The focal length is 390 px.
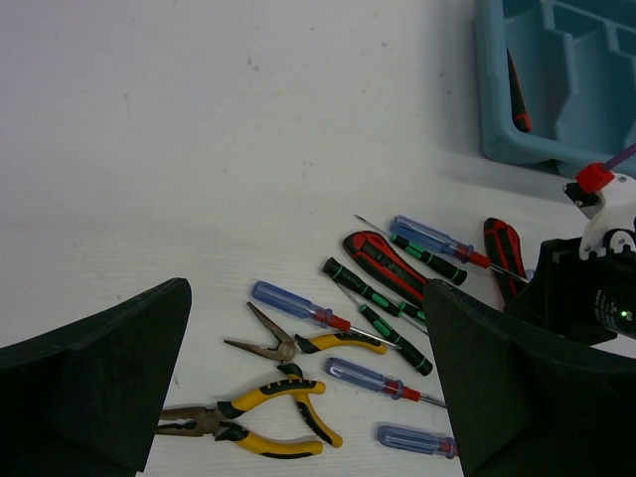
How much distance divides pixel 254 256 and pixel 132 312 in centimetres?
27.9

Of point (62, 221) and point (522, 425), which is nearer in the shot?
point (522, 425)

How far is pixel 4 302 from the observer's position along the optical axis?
0.313 metres

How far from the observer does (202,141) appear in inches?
15.61

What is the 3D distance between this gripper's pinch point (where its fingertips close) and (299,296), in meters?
0.234

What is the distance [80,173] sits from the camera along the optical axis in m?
0.354

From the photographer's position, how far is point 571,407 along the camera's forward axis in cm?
6.2

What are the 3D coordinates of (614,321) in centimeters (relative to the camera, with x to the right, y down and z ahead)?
(23.4, 6.2, 30.4)

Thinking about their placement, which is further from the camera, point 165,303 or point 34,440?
point 165,303

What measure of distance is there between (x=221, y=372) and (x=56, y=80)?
31.7 centimetres

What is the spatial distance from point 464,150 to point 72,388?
0.506m

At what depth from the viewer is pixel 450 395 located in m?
0.120

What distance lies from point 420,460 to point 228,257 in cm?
28.1

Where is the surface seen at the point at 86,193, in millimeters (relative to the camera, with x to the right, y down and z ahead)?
(-214, -46, 352)

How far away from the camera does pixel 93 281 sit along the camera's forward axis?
337 mm

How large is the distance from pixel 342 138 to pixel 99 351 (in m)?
0.394

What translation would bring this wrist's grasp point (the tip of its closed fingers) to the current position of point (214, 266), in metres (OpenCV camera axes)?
(-0.096, 0.005, 0.222)

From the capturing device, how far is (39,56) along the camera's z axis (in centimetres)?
36.8

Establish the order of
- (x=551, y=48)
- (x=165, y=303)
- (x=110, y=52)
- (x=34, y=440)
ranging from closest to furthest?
1. (x=34, y=440)
2. (x=165, y=303)
3. (x=110, y=52)
4. (x=551, y=48)

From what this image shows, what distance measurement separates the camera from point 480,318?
10.0 cm

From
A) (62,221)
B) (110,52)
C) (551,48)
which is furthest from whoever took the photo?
(551,48)

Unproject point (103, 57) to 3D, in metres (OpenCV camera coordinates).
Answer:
(-0.218, -0.188, 0.386)

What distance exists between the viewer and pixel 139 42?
40.1 cm

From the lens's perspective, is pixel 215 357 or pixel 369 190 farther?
pixel 369 190

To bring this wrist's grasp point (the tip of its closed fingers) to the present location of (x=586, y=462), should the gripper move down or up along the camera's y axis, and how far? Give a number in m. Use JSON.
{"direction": "down", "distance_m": 0.020}

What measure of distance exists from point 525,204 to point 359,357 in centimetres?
30.9

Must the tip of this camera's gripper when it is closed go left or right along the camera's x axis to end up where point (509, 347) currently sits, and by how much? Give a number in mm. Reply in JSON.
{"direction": "right", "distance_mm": 46}
